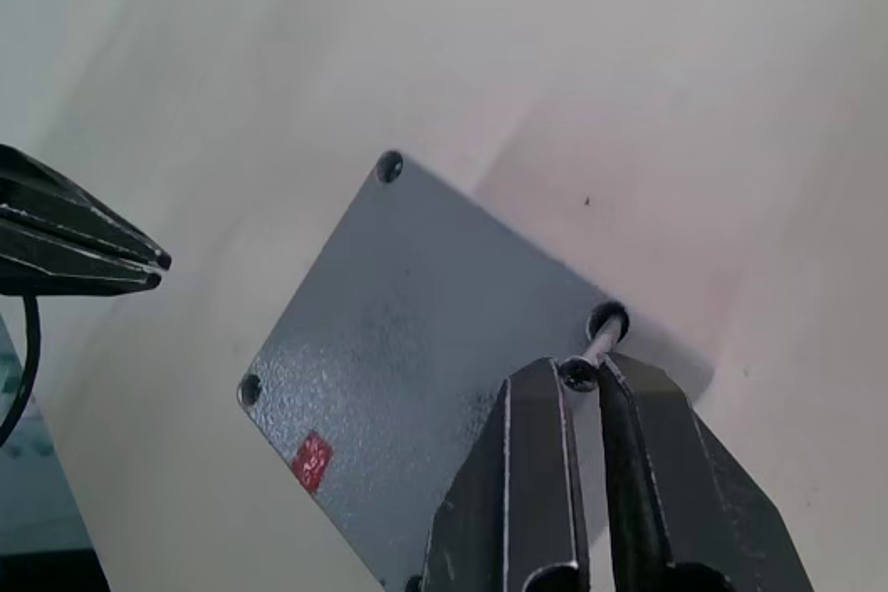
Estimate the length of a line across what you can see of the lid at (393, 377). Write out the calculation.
True size ≈ 6.8 cm
Edges: (311, 495), (502, 223)
Size in the image = √((502 - 311)² + (495 - 223)²) = 332 px
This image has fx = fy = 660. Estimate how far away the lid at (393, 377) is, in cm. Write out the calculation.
Distance = focal length · true size / size in the image = 660 · 6.8 / 332 = 13.5 cm
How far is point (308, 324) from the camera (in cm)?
14.8
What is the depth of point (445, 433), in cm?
12.4
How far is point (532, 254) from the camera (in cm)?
12.4
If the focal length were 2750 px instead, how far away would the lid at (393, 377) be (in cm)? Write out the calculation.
Distance = focal length · true size / size in the image = 2750 · 6.8 / 332 = 56.3 cm
